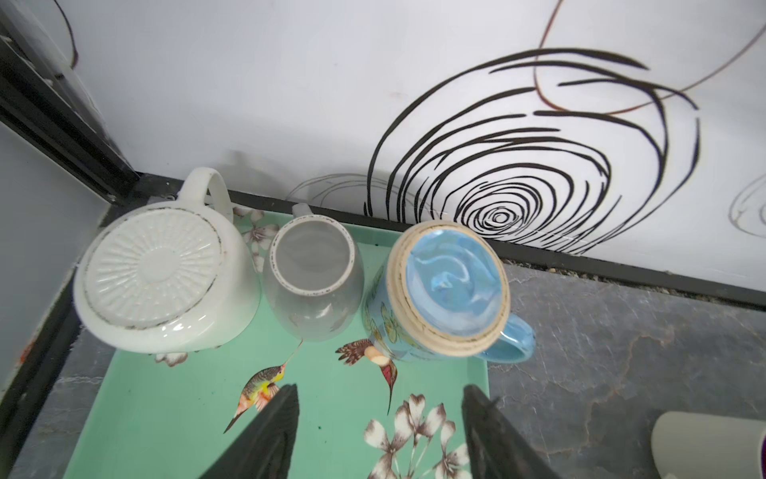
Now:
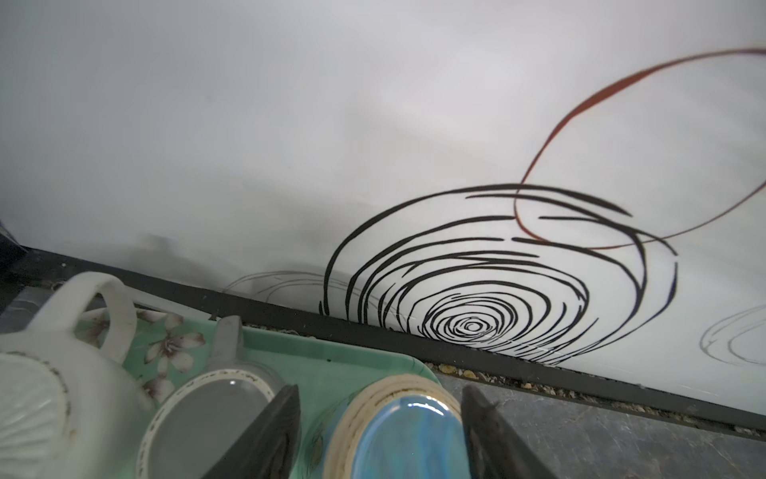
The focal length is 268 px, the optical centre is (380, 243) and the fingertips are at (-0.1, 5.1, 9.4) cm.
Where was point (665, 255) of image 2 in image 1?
[685, 111]
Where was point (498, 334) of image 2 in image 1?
[524, 224]
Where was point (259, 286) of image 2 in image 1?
[314, 191]
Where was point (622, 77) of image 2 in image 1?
out of view
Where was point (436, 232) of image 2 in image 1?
[463, 116]
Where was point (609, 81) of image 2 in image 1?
out of view
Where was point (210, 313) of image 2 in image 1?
[279, 215]
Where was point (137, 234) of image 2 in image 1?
[218, 149]
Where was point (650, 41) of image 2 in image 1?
out of view
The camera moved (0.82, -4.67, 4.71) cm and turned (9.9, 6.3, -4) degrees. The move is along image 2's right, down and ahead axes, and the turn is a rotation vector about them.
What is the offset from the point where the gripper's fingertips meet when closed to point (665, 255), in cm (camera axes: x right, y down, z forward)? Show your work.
In image 1: (685, 111)
Lens distortion: small, but non-square pixels can throw off triangulation
Depth ≈ 18.6 cm
Right of the camera = (x − centre x) × depth ÷ focal length = (665 − 380) × 18.6 ÷ 268 = 19.8 cm
Down from the camera = (y − centre y) × depth ÷ focal length = (255 − 243) × 18.6 ÷ 268 = 0.8 cm
From the fingertips = (right, down, depth) − fingertips = (19.8, 0.8, 18.6) − (-0.1, 5.1, 9.4) = (19.9, -4.3, 9.2) cm
Between the fingers? no
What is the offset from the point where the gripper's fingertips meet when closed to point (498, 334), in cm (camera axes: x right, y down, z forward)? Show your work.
In image 1: (524, 224)
Lens distortion: small, but non-square pixels can throw off triangulation
Depth ≈ 29.8 cm
Right of the camera ≈ 13.1 cm
Down from the camera ≈ 9.5 cm
From the fingertips = (right, down, depth) − fingertips = (13.1, 9.5, 29.8) − (-0.1, 5.1, 9.4) = (13.2, 4.4, 20.4) cm
Between the fingers? no
